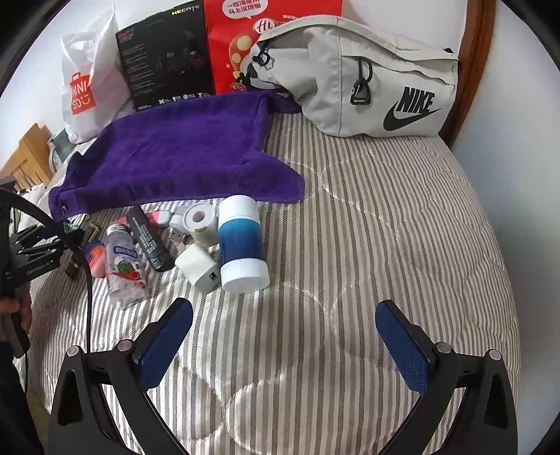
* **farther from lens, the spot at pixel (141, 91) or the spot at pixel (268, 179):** The spot at pixel (141, 91)
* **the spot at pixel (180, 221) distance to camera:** 180 millimeters
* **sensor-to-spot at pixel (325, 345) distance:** 146 millimeters
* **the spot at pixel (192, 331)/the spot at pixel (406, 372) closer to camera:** The spot at pixel (406, 372)
